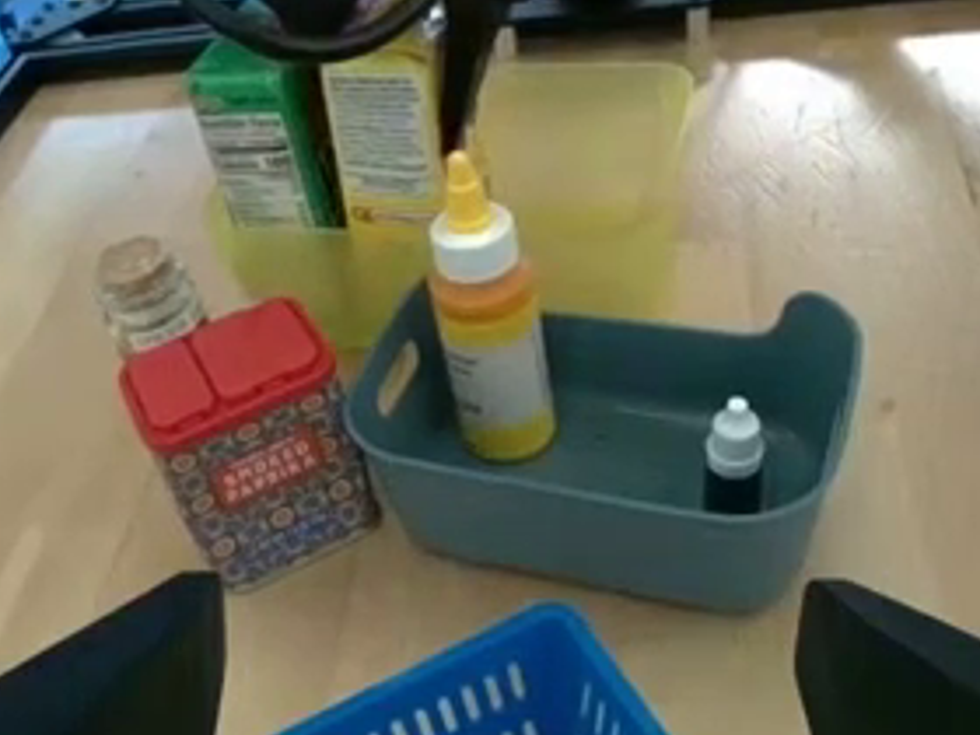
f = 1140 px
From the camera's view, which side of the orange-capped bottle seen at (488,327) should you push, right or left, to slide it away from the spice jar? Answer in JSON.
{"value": "left"}
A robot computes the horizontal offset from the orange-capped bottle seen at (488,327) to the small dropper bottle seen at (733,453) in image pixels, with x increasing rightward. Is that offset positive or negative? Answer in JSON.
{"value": "positive"}
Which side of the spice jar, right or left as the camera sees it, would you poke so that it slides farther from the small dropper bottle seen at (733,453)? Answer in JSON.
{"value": "right"}
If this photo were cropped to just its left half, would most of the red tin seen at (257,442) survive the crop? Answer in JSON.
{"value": "yes"}
